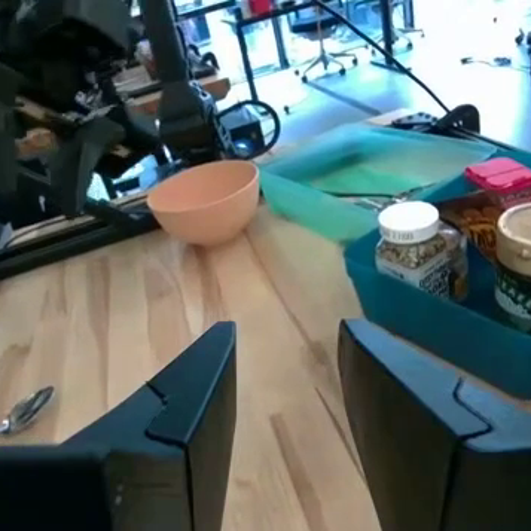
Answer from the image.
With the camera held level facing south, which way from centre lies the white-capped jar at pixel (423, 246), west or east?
West
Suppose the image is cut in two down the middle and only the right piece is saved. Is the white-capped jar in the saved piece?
Yes
